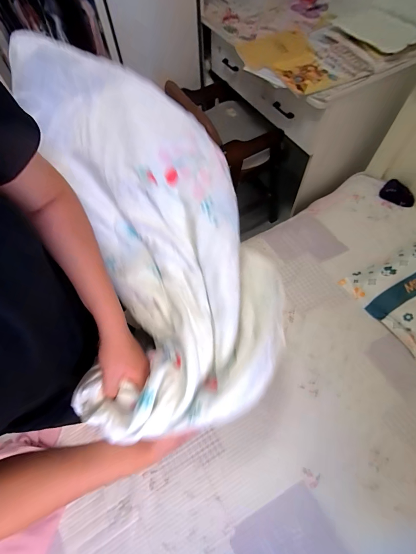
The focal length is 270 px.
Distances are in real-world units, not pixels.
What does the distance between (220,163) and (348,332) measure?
2.375 feet

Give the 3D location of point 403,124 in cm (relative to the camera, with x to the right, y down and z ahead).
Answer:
(67.6, -52.4, 100.2)

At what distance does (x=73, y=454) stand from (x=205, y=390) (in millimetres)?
222

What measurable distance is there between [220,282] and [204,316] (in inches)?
2.50

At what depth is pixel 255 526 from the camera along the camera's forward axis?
25.45 inches

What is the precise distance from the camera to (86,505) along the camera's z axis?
2.198ft

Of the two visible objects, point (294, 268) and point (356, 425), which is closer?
point (356, 425)

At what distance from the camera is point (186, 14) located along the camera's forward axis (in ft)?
3.721

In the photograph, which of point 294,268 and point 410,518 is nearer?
point 410,518

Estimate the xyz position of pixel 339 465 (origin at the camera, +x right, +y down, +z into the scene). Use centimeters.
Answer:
(36.3, 52.6, 71.5)

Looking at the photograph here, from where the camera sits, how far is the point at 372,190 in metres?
1.127

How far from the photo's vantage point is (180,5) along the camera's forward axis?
1.110 metres

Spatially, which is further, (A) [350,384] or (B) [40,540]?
(A) [350,384]

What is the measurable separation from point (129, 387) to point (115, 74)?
0.481 meters

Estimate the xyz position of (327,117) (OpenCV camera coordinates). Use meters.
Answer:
(0.393, -0.527, 0.953)

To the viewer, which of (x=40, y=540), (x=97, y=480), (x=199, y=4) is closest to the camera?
(x=97, y=480)

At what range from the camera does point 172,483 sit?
2.294 ft

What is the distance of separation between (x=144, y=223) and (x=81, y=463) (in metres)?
0.397

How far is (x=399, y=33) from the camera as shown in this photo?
1.019 m

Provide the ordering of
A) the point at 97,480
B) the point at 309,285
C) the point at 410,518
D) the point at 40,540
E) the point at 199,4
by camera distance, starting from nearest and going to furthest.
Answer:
the point at 97,480, the point at 40,540, the point at 410,518, the point at 309,285, the point at 199,4

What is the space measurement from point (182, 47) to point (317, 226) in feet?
3.168

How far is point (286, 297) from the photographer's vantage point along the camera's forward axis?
0.955 meters

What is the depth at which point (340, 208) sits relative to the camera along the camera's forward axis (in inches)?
44.37
